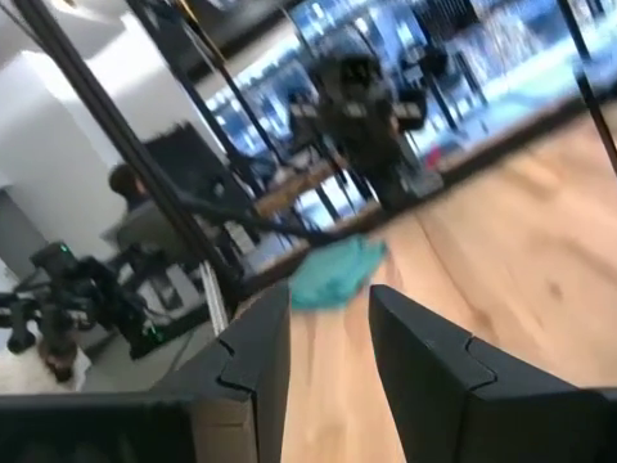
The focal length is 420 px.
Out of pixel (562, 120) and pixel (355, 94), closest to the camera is pixel (355, 94).
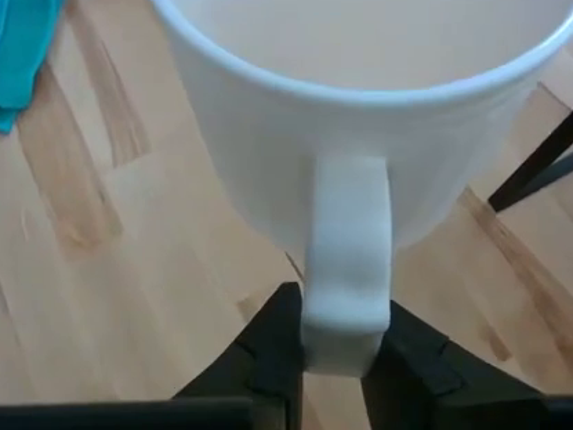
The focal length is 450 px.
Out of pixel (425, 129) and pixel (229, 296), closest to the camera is pixel (425, 129).
